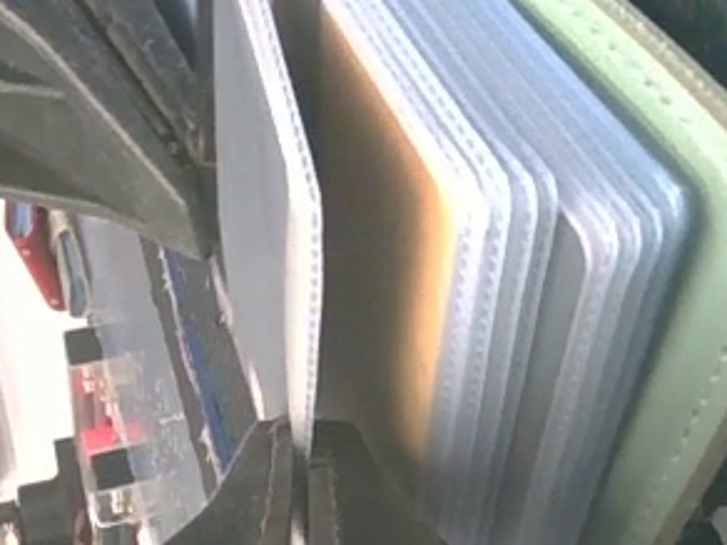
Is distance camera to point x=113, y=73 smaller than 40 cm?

Yes

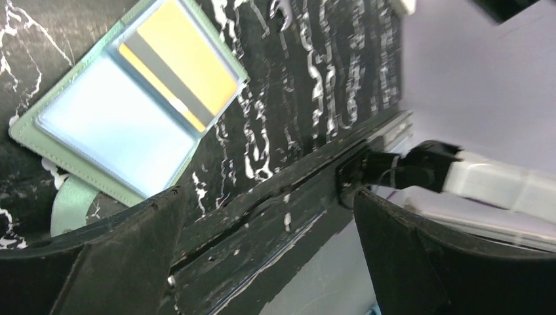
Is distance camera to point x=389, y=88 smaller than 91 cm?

Yes

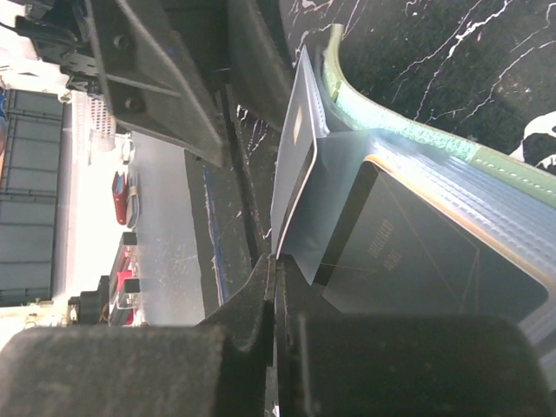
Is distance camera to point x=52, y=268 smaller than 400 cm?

Yes

